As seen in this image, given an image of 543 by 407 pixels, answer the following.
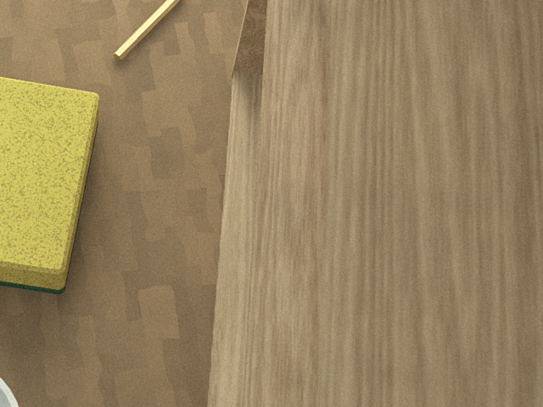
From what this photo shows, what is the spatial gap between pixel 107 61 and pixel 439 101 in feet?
1.421

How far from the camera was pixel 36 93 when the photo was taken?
68.1 centimetres

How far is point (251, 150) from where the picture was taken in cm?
71.3

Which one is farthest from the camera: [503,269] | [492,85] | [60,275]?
[60,275]

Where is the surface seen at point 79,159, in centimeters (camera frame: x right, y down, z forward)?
(-10.7, -2.4, 66.6)

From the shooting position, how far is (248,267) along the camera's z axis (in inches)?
26.74

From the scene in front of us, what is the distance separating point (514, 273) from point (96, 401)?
374mm

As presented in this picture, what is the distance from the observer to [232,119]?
2.365 ft

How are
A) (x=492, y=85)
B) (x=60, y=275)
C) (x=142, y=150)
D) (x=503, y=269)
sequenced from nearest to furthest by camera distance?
(x=503, y=269) < (x=492, y=85) < (x=60, y=275) < (x=142, y=150)

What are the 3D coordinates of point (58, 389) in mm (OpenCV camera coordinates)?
(-113, 99, 639)

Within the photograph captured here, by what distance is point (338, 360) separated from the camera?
292mm

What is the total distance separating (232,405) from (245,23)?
0.217m

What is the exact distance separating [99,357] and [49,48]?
20.0cm

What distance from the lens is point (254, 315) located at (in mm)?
481

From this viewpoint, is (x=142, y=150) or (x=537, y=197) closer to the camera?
(x=537, y=197)

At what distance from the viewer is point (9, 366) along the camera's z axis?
0.640 meters

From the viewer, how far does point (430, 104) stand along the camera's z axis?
0.329 m

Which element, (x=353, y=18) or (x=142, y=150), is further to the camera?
(x=142, y=150)

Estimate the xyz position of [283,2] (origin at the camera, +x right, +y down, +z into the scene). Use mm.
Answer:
(6, -92, 551)

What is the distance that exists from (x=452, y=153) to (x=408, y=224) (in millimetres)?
26

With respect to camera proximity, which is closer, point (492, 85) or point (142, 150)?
point (492, 85)

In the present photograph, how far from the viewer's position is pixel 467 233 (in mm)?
313

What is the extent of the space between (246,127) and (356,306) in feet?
1.404
